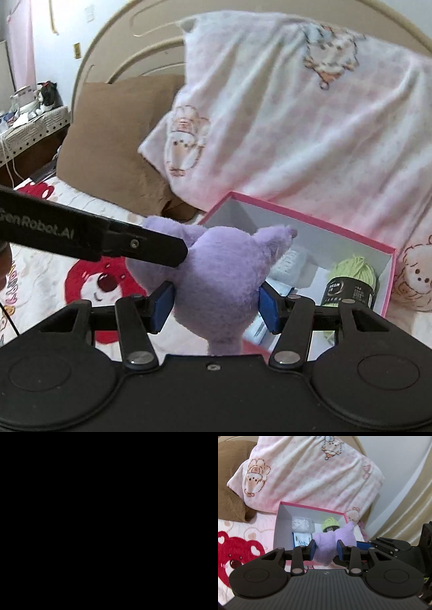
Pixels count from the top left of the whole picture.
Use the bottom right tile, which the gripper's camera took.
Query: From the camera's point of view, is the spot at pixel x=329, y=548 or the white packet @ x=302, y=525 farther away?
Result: Probably the white packet @ x=302, y=525.
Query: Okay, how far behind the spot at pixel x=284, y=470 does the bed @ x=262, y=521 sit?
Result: About 2.9in.
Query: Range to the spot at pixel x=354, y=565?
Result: 2.5in or so.
